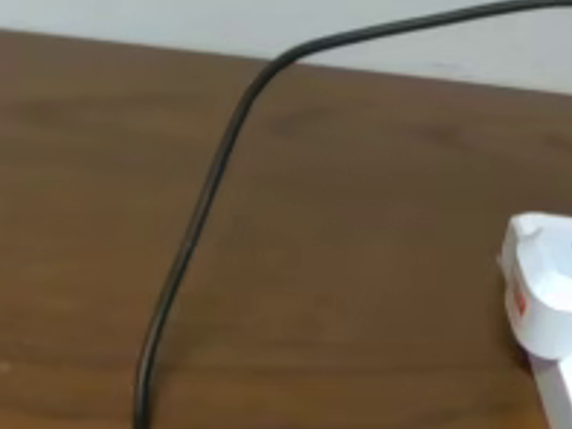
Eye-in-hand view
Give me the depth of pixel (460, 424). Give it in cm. 34.1cm
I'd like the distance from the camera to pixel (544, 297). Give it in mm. 331mm
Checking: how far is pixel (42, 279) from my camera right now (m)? 0.401m
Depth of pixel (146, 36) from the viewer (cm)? 61.5cm
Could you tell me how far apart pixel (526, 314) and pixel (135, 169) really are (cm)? 22.3cm
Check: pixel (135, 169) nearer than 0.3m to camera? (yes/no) No
